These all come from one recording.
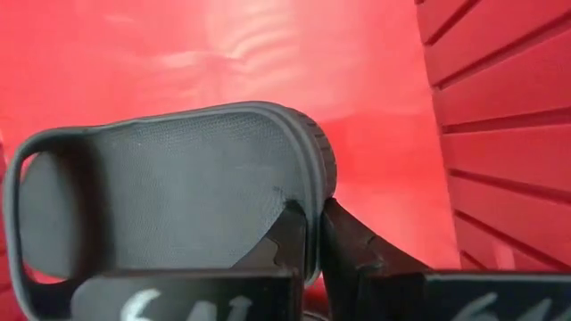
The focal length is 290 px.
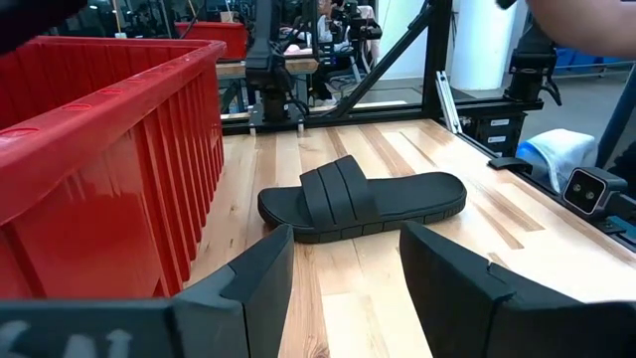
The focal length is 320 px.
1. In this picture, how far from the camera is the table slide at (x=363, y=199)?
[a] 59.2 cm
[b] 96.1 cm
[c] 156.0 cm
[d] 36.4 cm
d
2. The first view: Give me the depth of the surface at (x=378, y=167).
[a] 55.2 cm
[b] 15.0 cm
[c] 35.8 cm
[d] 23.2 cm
d
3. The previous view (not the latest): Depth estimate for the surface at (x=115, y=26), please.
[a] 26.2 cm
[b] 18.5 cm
a
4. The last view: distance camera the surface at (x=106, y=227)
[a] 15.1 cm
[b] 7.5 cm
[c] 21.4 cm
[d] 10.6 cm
a
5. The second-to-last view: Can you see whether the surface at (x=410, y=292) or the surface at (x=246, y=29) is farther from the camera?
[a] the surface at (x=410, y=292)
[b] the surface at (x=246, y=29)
b
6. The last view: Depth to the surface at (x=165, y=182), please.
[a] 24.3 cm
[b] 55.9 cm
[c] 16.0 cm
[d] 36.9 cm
a
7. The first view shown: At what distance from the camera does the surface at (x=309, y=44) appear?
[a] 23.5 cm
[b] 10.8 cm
a
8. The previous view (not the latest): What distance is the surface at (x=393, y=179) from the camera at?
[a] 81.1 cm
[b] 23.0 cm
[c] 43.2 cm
b
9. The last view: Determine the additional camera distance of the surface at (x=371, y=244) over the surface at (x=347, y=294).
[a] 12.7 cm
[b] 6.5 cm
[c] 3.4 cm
b
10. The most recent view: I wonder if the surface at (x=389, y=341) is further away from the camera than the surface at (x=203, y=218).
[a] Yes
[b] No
b
